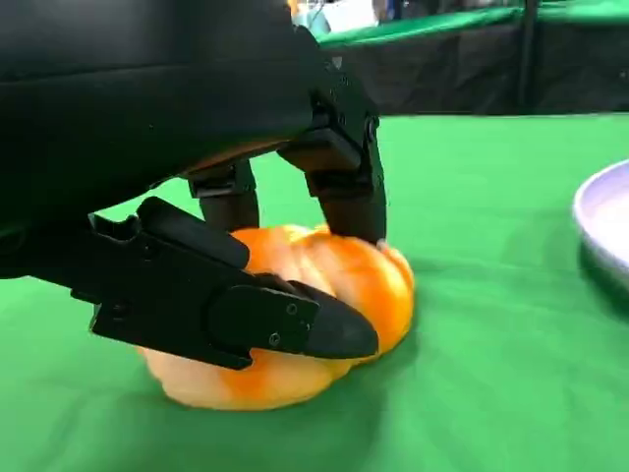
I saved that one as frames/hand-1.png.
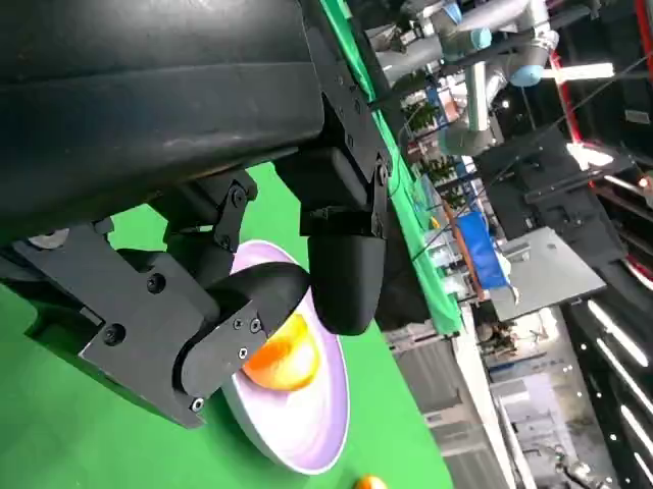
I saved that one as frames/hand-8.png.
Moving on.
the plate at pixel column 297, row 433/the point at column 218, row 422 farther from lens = plate at pixel column 297, row 433
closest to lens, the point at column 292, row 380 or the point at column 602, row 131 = point at column 292, row 380
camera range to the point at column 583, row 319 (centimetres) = 470.8
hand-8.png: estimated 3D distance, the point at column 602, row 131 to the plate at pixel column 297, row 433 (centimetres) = 640.5
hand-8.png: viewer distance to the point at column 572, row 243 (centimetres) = 219.9
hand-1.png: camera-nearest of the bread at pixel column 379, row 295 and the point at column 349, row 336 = point at column 349, row 336
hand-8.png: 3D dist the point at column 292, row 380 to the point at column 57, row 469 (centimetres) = 15.7
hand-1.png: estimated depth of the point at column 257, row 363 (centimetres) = 11.7
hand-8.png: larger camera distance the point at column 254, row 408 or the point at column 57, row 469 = point at column 254, row 408
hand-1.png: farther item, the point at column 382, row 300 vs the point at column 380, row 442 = point at column 382, row 300
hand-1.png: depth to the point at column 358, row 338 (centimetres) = 11.3
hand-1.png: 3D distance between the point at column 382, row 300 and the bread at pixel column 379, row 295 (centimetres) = 0.2
